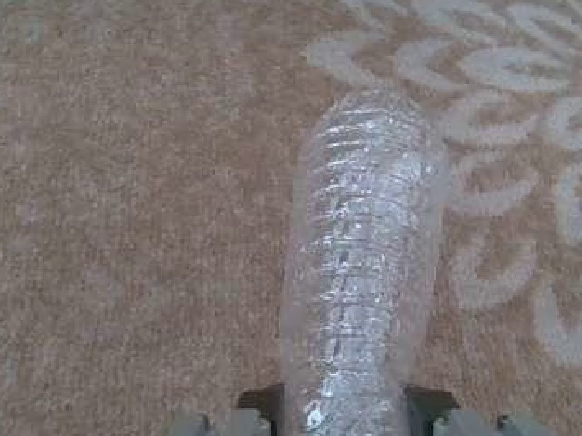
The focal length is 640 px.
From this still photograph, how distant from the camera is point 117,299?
259 mm

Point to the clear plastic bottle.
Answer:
[354,287]

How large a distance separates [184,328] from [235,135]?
103mm

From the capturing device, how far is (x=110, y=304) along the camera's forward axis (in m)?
0.26

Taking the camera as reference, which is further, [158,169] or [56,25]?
[56,25]

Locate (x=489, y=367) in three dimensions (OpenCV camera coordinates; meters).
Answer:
(0.085, 0.065, 0.269)

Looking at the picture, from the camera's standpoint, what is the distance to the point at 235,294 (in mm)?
269

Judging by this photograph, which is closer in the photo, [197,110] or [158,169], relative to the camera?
[158,169]

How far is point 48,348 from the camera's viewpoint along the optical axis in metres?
0.24

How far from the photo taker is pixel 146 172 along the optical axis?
0.29 m

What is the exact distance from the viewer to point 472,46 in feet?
1.24

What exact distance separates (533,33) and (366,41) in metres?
0.11

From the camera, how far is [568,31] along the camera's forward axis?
1.321 feet

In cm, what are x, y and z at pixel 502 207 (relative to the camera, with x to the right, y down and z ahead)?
(10.6, -0.5, 31.8)

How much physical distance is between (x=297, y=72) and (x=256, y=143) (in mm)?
55

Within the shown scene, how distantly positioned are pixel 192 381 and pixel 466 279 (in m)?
0.13

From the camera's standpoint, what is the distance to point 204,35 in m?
0.35

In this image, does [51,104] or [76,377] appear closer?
[76,377]
